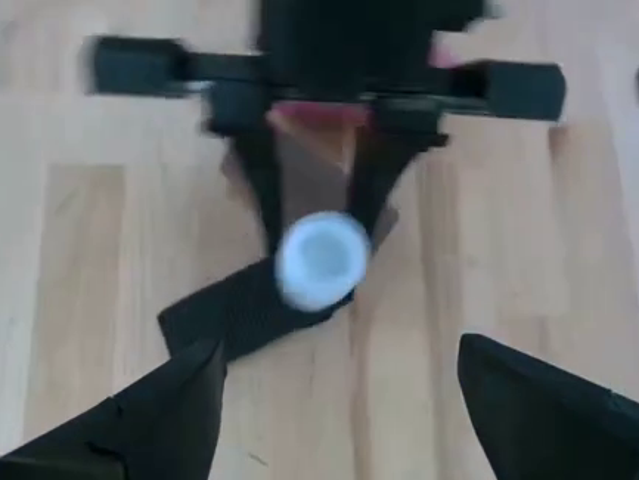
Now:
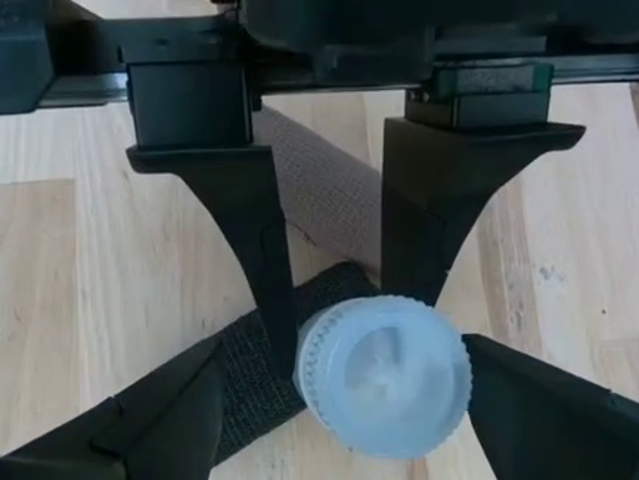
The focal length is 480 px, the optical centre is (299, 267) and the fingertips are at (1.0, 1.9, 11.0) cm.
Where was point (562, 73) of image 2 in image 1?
[447, 105]
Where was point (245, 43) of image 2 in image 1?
[268, 73]
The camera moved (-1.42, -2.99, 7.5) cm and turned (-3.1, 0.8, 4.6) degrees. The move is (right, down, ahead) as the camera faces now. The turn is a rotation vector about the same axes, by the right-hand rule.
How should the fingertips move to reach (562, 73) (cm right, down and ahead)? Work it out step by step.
Match in image 1: (447, 105)
Lens distortion: small
Without the rotation = (447, 105) rotated by (3.1, -0.8, -4.6) degrees = (428, 65)
Shift in x = 428 - 562 = -134 px
Pixels from centre = 428 - 299 = 129 px
Depth = (focal length * move right - pixels from centre * move ahead) / shift = (480 * (-1.42) - 129 * 7.5) / (-134) = (-681.6 - 967.5) / (-134) = -1649.1 / (-134) = 12.3 cm
Right of the camera ≈ 6.9 cm
Down from the camera ≈ -5.0 cm
From the fingertips = (right, down, depth) - fingertips = (6.9, -5.0, 12.3) - (1.0, 1.9, 11.0) = (5.9, -6.9, 1.3) cm
Between the fingers? no
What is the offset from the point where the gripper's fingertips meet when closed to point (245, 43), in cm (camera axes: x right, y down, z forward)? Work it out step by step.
Match in image 1: (268, 73)
Lens distortion: small
Without the rotation = (268, 73) rotated by (3.1, -0.8, -4.6) degrees = (244, 45)
Shift in y = 45 - 43 = 2 px, too small to triangulate
Estimated depth ≈ 10.0 cm
Right of the camera = (x - centre x) * depth / focal length = (245 - 299) * 10.0 / 480 = -1.1 cm
Down from the camera = (y - centre y) * depth / focal length = (43 - 267) * 10.0 / 480 = -4.7 cm
From the fingertips = (right, down, depth) - fingertips = (-1.1, -4.7, 10.0) - (1.0, 1.9, 11.0) = (-2.1, -6.6, -1.0) cm
Between the fingers? no
